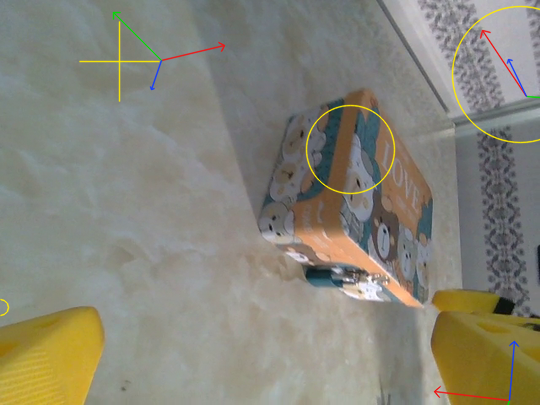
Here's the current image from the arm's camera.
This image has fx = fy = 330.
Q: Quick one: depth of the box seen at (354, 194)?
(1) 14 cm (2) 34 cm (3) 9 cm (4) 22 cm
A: 4
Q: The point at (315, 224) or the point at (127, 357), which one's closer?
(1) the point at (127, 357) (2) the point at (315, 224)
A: 1
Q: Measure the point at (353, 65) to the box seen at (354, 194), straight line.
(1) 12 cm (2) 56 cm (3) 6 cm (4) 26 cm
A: 4
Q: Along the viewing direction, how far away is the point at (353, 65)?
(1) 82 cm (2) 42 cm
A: 2
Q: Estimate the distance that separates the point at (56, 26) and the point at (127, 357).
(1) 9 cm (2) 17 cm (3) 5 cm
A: 2
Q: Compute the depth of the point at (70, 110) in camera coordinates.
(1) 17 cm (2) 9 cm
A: 1
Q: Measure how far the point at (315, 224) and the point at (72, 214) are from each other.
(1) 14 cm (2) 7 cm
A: 1
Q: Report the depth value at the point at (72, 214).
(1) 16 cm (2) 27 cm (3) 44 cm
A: 1
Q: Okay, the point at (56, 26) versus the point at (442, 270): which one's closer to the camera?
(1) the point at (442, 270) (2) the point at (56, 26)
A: 2
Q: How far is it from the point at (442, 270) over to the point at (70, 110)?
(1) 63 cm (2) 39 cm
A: 1
